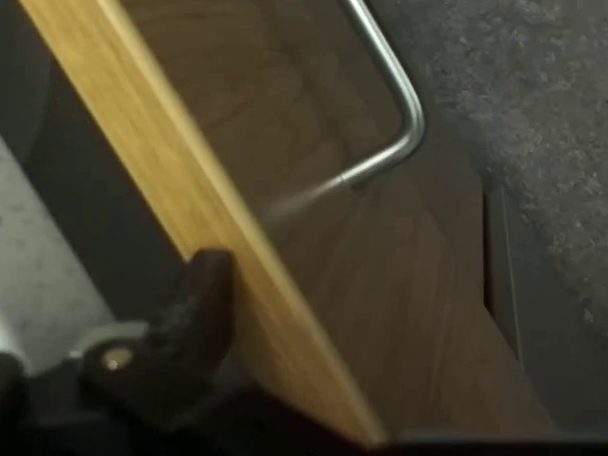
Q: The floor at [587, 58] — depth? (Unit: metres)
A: Maybe 0.869 m.
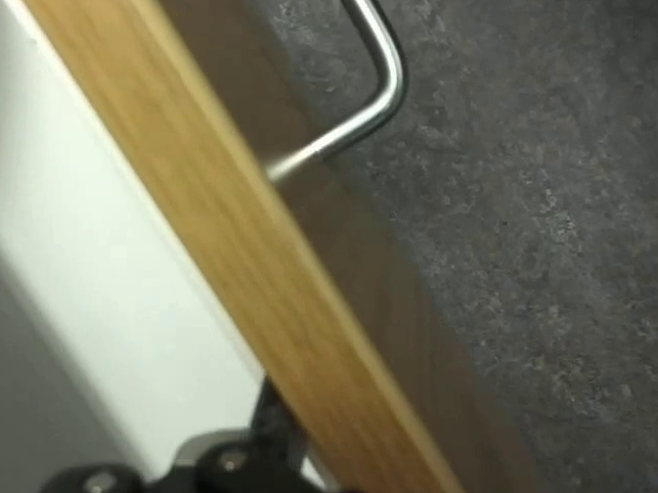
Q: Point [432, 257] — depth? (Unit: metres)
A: Maybe 0.923 m.
